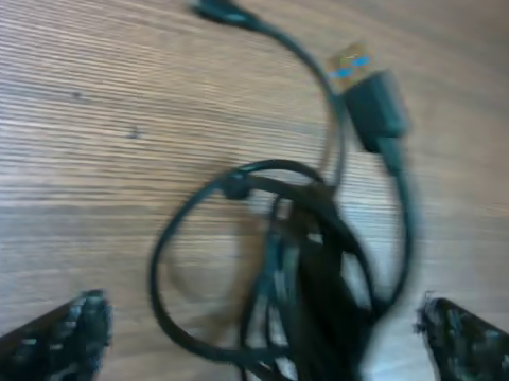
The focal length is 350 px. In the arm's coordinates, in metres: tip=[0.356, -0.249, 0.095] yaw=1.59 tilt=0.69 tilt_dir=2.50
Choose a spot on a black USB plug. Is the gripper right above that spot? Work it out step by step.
Black USB plug: at (372, 100)
Where the gripper would land: (182, 263)
Gap right in the picture: about 0.026 m
Gap up in the picture: about 0.061 m
Picture right, in the arm's axes = (cos(yaw), sin(yaw)) = (cos(1.59), sin(1.59)) = (-0.019, 1.000)
Picture up, in the arm's axes = (-sin(yaw), cos(yaw)) = (-1.000, -0.019)
Move = gap right * picture right + gap up * picture up = 0.026 * (-0.019, 1.000) + 0.061 * (-1.000, -0.019) = (-0.061, 0.025) m
Goal = tip + move = (0.356, -0.249) + (-0.061, 0.025) = (0.295, -0.224) m
Distance to move = sqrt((-0.061)^2 + 0.025^2) = 0.066 m
Lined up (within 0.02 m)? 0.066 >= 0.02, so no
